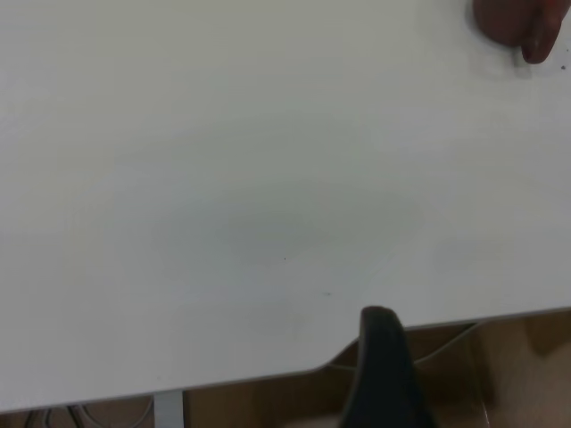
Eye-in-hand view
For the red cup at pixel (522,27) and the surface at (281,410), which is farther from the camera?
surface at (281,410)
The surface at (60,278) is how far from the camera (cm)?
46
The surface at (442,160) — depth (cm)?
49
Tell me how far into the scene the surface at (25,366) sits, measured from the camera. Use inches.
17
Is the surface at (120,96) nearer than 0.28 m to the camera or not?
No.
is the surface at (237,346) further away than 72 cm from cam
No.
